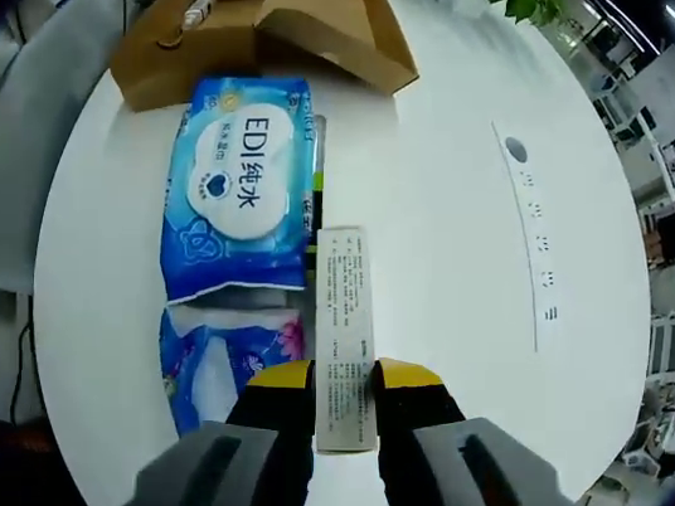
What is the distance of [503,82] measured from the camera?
312 millimetres

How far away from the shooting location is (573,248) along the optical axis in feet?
0.84

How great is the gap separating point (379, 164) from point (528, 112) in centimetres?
31.9

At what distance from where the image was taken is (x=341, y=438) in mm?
95

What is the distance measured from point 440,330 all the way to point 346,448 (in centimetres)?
14.0

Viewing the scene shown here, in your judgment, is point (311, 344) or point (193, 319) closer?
point (193, 319)

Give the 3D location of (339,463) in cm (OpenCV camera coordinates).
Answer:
(0.0, 17.3, 16.6)

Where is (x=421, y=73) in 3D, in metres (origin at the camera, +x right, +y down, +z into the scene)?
(0.107, -0.233, 0.274)

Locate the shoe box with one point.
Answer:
(267,16)

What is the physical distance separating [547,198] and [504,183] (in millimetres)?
86

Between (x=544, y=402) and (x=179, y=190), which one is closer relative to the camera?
(x=179, y=190)

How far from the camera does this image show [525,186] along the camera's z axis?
0.26 meters

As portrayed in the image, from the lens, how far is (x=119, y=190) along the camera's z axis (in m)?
0.19

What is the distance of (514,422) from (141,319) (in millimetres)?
371

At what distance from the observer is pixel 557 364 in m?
0.21

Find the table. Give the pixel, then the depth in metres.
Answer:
(470,275), 0.219 metres

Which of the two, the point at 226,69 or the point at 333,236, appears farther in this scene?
the point at 226,69

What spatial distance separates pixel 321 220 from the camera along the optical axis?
8.20 inches

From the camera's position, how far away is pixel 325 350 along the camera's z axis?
116mm
